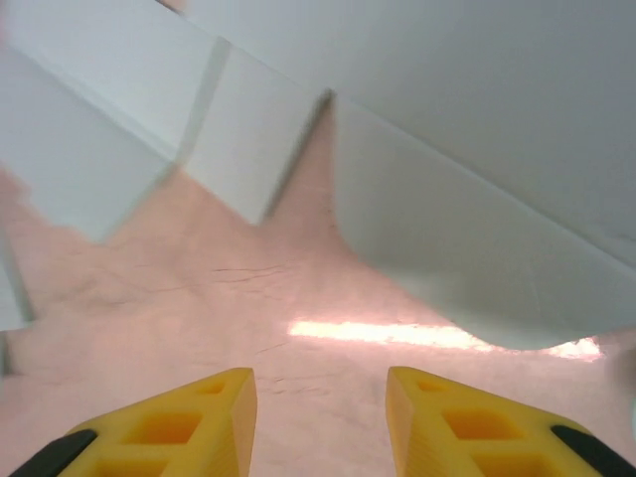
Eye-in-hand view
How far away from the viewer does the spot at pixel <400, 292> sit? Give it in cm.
It's 11.8 cm away.
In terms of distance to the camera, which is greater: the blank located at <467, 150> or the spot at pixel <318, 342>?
The spot at pixel <318, 342> is more distant.
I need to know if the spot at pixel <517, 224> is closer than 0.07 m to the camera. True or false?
false
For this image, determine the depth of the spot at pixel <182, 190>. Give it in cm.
It's roughly 14.2 cm from the lens.
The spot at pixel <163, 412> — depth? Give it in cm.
7.1 cm or so.
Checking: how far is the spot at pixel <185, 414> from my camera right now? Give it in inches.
Depth: 2.8 in.
